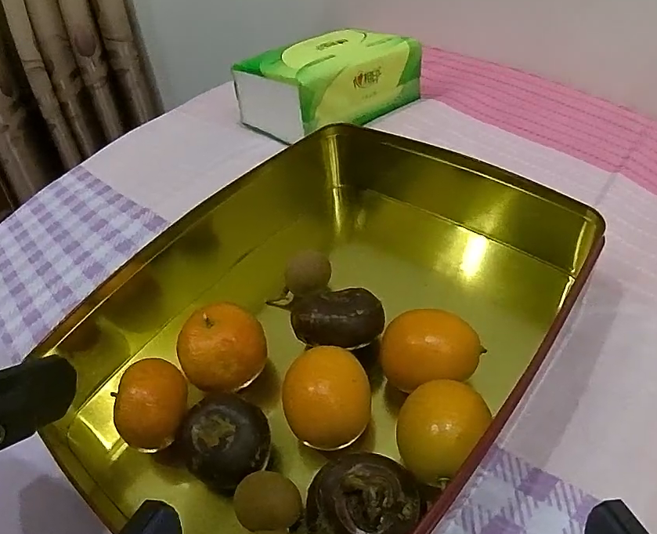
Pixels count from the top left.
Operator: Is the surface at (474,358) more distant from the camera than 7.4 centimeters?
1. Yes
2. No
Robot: 1.
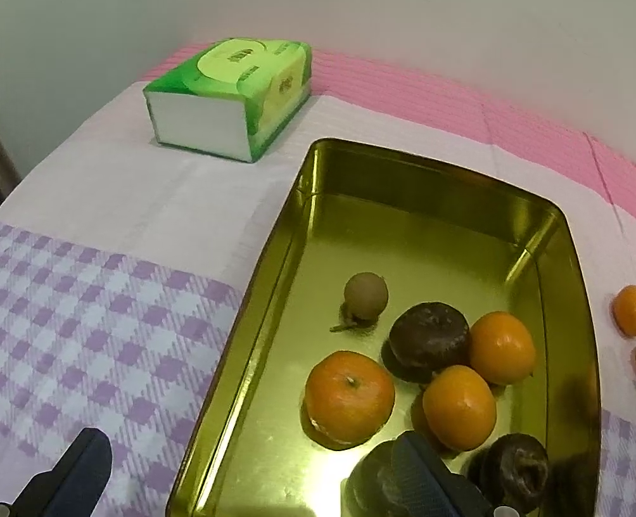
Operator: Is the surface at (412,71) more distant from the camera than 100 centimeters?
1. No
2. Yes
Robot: 1.
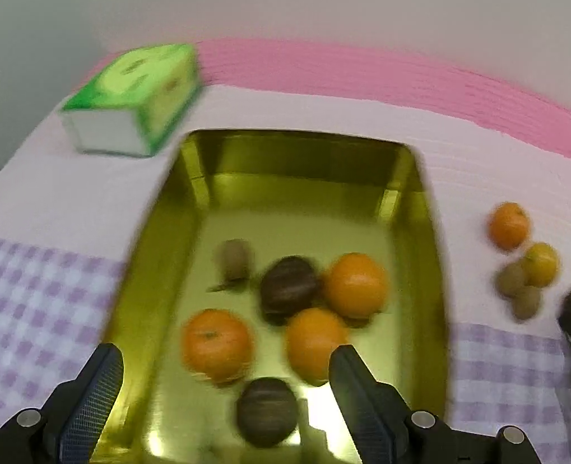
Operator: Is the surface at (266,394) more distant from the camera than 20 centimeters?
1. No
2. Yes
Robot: 1.
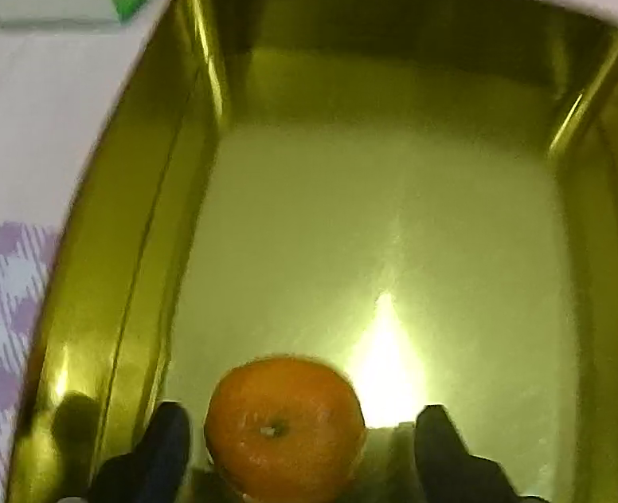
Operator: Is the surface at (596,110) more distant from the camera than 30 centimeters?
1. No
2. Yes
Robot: 1.
